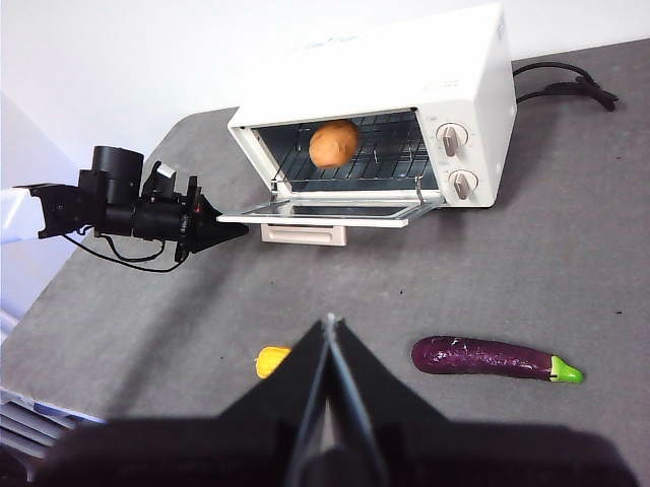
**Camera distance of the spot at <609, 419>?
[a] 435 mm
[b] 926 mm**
[a] 435 mm

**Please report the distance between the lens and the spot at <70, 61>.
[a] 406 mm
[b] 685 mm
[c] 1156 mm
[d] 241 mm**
[c] 1156 mm

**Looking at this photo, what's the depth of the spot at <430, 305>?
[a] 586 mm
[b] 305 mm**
[a] 586 mm

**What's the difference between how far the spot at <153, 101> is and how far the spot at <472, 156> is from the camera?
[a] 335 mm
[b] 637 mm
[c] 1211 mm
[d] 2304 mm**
[b] 637 mm

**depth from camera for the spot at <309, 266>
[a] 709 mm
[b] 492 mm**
[a] 709 mm

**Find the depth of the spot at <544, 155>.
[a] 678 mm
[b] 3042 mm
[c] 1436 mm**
[a] 678 mm

